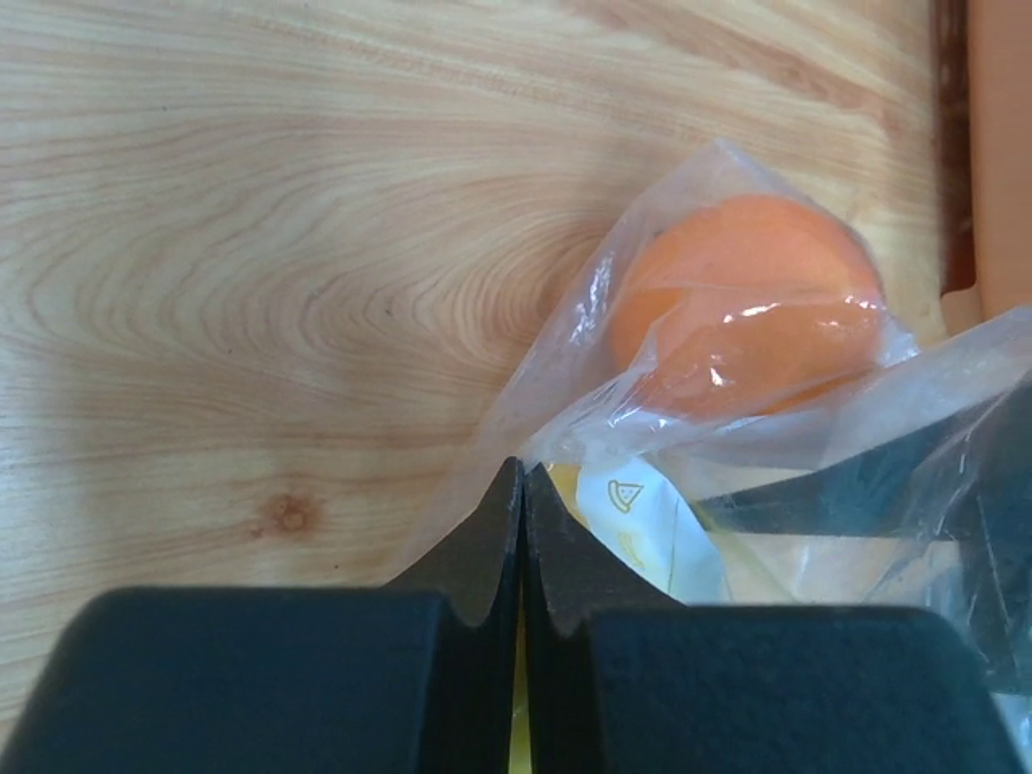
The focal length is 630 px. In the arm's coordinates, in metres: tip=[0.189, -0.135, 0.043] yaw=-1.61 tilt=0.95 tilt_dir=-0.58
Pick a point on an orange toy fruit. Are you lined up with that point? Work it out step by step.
Orange toy fruit: pixel (753, 302)
Spot straight below the gripper: (448, 454)
Gap right in the picture ≈ 0.082 m
Gap up in the picture ≈ 0.044 m
Picture right, in the arm's axes = (cos(yaw), sin(yaw)) = (cos(-1.61), sin(-1.61)) = (-0.039, -0.999)
Picture up, in the arm's axes = (-sin(yaw), cos(yaw)) = (0.999, -0.039)
Move = gap right · picture right + gap up · picture up = 0.082 · (-0.039, -0.999) + 0.044 · (0.999, -0.039) = (0.041, -0.084) m
Target = tip + move = (0.189, -0.135) + (0.041, -0.084) = (0.230, -0.219) m
Length of the move = √(0.041² + (-0.084)²) = 0.093 m
Lined up (within 0.02 m)? 0.093 ≥ 0.02, so no
